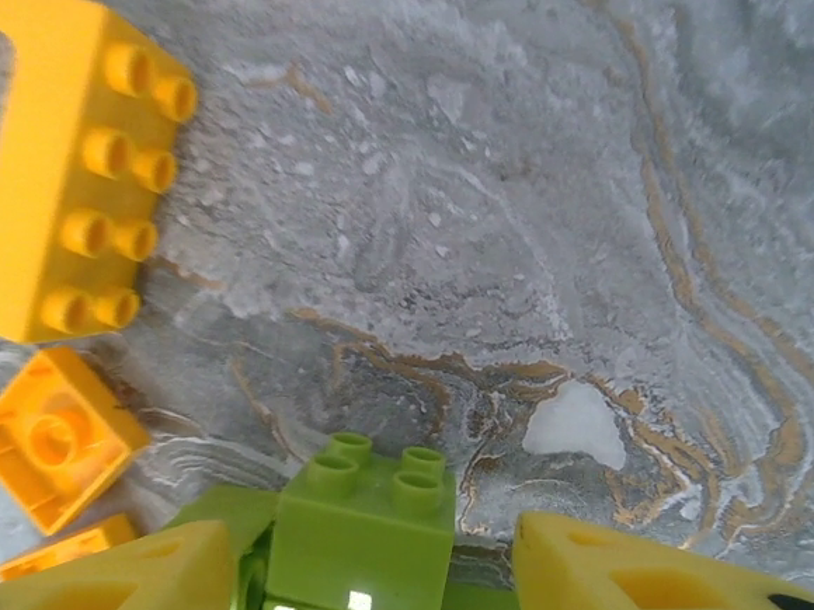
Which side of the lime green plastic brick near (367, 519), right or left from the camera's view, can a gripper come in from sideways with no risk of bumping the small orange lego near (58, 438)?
right
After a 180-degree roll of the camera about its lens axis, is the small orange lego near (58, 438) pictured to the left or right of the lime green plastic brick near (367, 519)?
right
